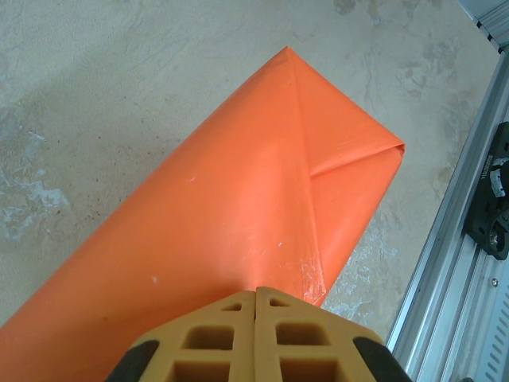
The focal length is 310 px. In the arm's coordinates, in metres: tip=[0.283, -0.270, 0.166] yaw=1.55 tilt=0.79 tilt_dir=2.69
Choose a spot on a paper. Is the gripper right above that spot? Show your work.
Paper: at (238, 199)
Where the gripper would land: (173, 281)
Offset right in the picture ≈ -0.007 m (measured parallel to the ground, though from here the point appears right of the landing spot)
Offset up in the picture ≈ 0.031 m
Picture right, in the arm's axes = (cos(yaw), sin(yaw)) = (cos(1.55), sin(1.55)) = (0.021, 1.000)
Picture up, in the arm's axes = (-sin(yaw), cos(yaw)) = (-1.000, 0.021)
Move = offset right × picture right + offset up × picture up = -0.007 × (0.021, 1.000) + 0.031 × (-1.000, 0.021) = (-0.031, -0.006) m
Target = tip + move = (0.283, -0.270) + (-0.031, -0.006) = (0.252, -0.276) m
Length of the move = √((-0.031)² + (-0.006)²) = 0.032 m
Lined up (within 0.02 m)? 0.032 ≥ 0.02, so no
